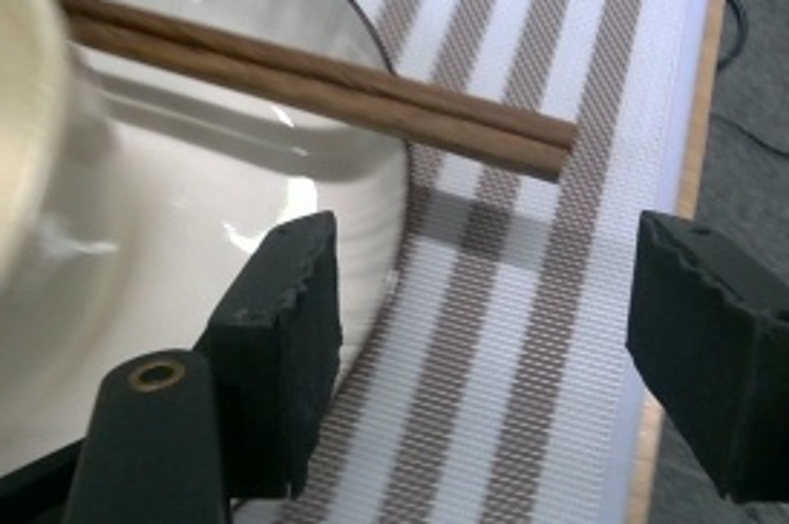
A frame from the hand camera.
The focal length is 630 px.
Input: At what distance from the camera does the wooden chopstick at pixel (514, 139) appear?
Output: About 13.7 cm.
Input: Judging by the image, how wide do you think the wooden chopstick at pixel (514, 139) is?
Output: Probably around 1.3 cm.
